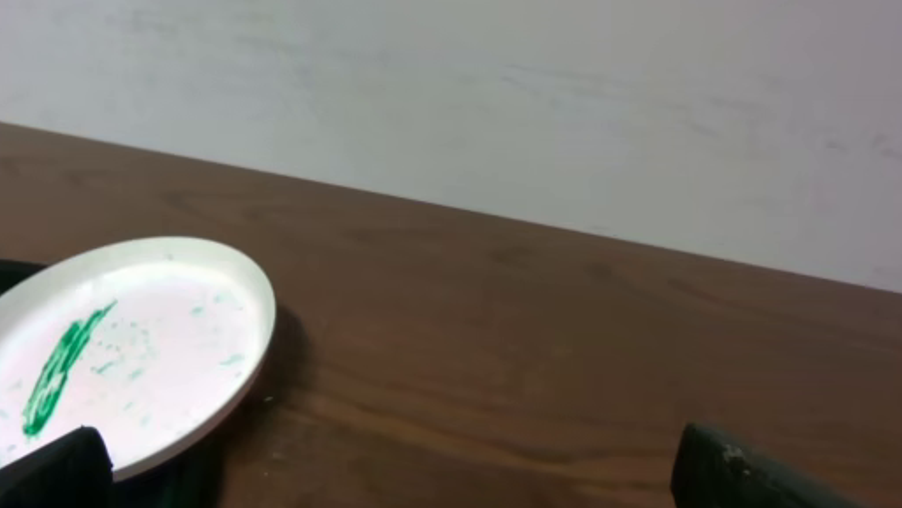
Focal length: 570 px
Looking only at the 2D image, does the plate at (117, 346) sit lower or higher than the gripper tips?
higher
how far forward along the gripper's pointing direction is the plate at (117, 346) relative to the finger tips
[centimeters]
approximately 21.0 centimeters
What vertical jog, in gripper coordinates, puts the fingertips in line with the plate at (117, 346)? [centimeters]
down: 11.0 centimeters
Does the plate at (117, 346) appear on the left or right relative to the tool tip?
left
